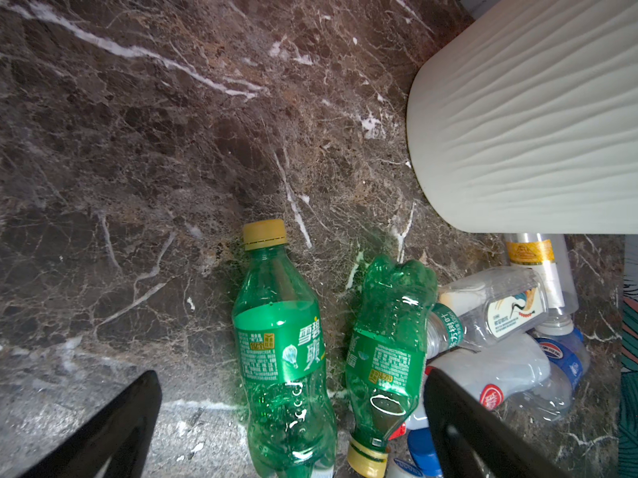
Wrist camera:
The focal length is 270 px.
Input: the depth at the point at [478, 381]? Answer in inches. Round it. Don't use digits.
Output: Eleven inches
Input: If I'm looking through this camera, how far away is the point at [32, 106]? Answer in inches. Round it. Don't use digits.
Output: Six inches
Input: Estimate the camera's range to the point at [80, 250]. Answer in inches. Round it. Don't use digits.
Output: Six inches
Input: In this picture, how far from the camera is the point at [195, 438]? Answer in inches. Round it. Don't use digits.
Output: Seven inches
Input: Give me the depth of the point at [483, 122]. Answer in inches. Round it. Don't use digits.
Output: Ten inches
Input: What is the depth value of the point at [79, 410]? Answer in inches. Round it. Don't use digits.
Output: Six inches
